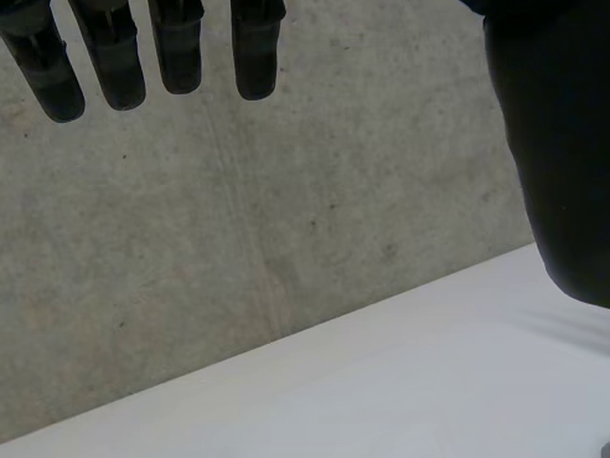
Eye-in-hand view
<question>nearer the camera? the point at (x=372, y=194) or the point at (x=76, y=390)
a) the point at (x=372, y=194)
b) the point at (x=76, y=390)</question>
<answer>b</answer>
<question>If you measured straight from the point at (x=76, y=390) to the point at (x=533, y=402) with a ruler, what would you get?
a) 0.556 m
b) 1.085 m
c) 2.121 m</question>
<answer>a</answer>
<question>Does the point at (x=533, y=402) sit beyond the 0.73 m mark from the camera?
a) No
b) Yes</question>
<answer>a</answer>
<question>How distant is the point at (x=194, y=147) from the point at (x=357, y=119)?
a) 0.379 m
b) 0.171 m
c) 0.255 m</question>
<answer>c</answer>
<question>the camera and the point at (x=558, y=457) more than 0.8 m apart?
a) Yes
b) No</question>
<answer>b</answer>
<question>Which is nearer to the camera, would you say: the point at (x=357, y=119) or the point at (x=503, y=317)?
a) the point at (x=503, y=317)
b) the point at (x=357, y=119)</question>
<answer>a</answer>
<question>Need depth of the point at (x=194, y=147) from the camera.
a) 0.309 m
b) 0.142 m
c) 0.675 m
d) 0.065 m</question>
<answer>c</answer>
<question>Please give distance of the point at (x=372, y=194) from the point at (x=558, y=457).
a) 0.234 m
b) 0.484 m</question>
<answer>b</answer>
